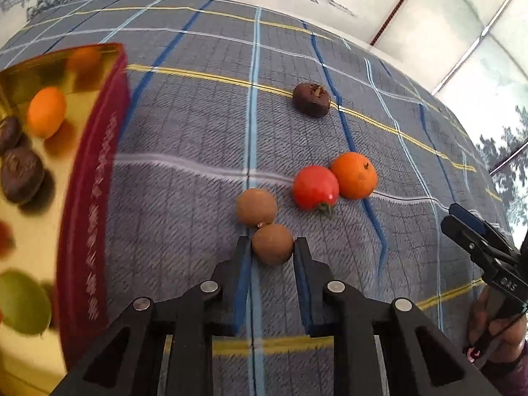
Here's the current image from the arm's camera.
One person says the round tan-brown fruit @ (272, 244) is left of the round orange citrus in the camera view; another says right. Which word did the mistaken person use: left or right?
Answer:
Right.
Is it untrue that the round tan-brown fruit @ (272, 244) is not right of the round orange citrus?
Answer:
No.
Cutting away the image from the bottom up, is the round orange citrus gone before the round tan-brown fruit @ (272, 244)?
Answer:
No.
